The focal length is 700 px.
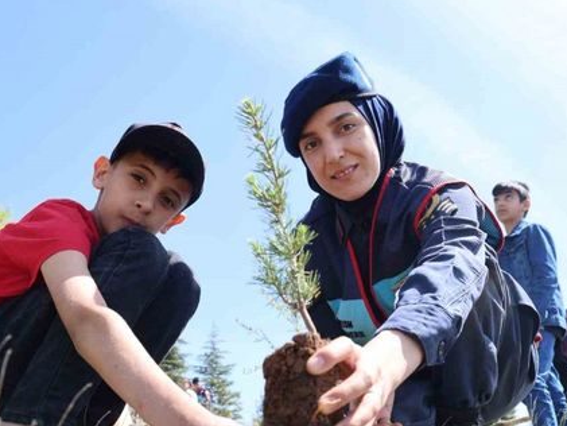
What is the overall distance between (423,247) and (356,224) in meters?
0.55

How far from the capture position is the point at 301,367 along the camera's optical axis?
140 cm

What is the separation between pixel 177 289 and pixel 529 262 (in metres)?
3.65

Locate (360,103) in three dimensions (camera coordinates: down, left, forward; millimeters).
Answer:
(-420, -294, 2691)

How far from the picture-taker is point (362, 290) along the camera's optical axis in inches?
104

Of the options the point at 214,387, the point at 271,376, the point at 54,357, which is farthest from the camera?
the point at 214,387

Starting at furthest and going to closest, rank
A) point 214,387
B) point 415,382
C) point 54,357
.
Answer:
1. point 214,387
2. point 415,382
3. point 54,357

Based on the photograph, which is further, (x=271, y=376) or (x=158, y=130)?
(x=158, y=130)

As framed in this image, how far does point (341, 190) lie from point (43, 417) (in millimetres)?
1280

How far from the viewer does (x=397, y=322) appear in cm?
164

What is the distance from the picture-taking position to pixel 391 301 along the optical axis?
8.42ft

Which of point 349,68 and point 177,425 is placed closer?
point 177,425

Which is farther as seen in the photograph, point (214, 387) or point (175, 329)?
point (214, 387)

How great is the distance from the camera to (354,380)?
135 centimetres

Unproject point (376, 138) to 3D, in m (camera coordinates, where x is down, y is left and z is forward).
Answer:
(-0.29, -0.36, 2.71)

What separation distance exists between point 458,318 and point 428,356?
22cm

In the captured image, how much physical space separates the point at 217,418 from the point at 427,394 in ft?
4.20

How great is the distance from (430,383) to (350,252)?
1.87ft

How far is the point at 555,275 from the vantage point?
5.27m

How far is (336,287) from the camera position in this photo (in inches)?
112

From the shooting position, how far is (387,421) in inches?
76.3

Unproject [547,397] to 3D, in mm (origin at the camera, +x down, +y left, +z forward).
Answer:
(1163, -1670, 4424)

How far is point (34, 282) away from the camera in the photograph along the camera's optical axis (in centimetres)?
214
